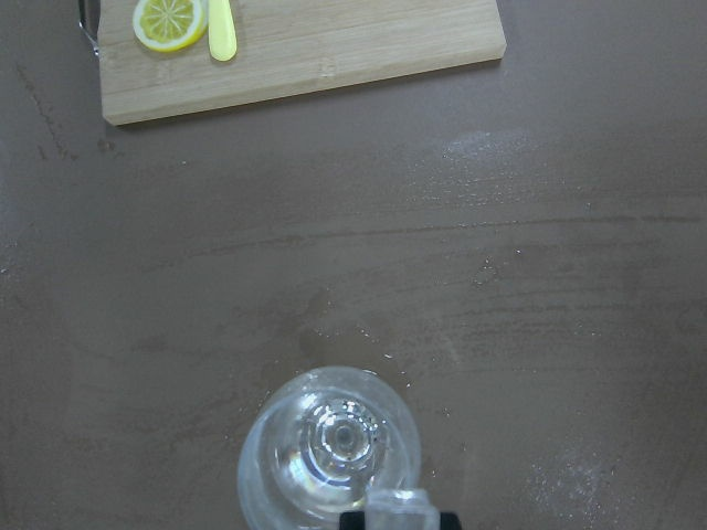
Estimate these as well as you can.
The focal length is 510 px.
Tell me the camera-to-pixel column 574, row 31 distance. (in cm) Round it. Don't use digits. forty-two centimetres
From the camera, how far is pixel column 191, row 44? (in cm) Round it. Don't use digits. forty-two centimetres
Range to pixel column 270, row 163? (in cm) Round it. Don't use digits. forty-one centimetres
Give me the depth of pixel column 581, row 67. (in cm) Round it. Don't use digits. forty-one centimetres
